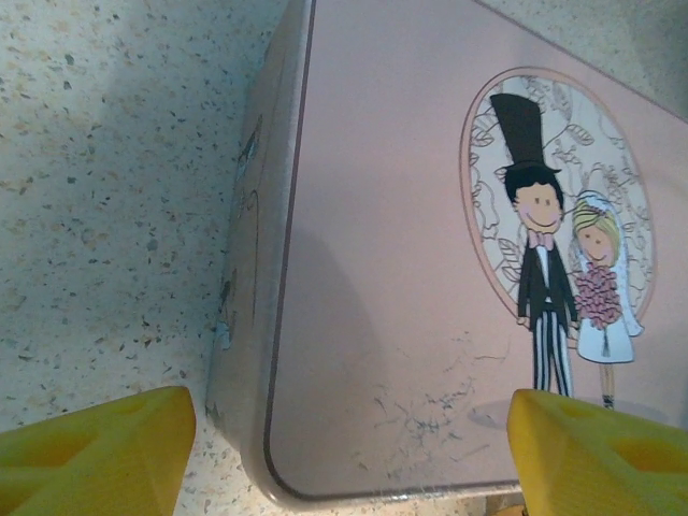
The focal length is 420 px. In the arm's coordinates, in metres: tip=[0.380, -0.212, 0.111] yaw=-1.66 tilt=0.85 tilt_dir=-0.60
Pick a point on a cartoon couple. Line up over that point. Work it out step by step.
Cartoon couple: pixel (600, 312)
Going straight down, the gripper lands at: (320, 404)
Offset right in the picture ≈ 0.120 m
Offset up in the picture ≈ 0.030 m
Picture right, in the arm's axes = (cos(yaw), sin(yaw)) = (cos(-1.66), sin(-1.66)) = (-0.089, -0.996)
Picture up, in the arm's axes = (-sin(yaw), cos(yaw)) = (0.996, -0.089)
Move = offset right × picture right + offset up × picture up = 0.120 × (-0.089, -0.996) + 0.030 × (0.996, -0.089) = (0.019, -0.122) m
New position = tip + move = (0.380, -0.212) + (0.019, -0.122) = (0.399, -0.334) m
Length of the move = √(0.019² + (-0.122)²) = 0.123 m
Already lined up (within 0.02 m)? 0.123 ≥ 0.02, so no
